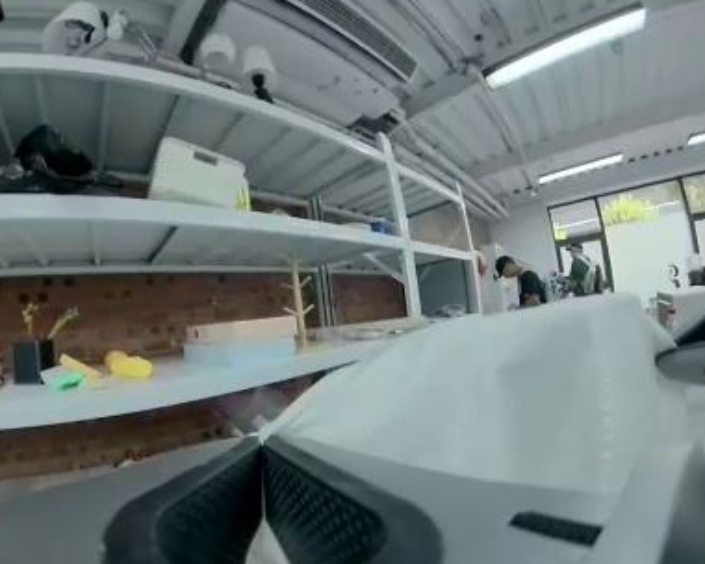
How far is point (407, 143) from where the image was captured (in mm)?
2477

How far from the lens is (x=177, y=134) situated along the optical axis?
2.648ft

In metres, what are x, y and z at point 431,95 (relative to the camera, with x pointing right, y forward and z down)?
(0.727, 2.201, -1.520)

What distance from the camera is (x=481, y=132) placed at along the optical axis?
3056 mm

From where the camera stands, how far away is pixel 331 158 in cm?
127.7

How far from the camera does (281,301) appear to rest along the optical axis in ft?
5.041

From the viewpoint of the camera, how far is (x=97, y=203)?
414mm

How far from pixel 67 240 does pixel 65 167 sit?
27.3 cm

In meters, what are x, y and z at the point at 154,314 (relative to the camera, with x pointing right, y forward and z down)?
(-0.833, 0.988, 0.134)

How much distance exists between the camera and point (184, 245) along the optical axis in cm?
80.7

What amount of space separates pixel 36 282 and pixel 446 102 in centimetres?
288.3

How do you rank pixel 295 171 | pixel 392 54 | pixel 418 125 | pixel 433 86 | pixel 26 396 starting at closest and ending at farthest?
pixel 26 396 → pixel 295 171 → pixel 392 54 → pixel 433 86 → pixel 418 125

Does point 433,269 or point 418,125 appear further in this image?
point 418,125

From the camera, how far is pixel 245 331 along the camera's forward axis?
0.693m

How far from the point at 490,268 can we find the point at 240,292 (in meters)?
4.190

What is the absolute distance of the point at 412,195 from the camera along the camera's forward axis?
6.198ft

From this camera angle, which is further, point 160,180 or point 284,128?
point 284,128

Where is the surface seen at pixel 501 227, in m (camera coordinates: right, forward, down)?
(2.855, 5.388, -1.031)

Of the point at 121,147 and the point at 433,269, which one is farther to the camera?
the point at 433,269

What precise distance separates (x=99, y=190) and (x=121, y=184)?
0.082 meters

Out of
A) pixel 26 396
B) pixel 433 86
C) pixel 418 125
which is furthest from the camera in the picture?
pixel 418 125

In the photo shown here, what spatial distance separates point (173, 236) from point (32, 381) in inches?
21.68

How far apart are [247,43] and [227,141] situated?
72.5cm
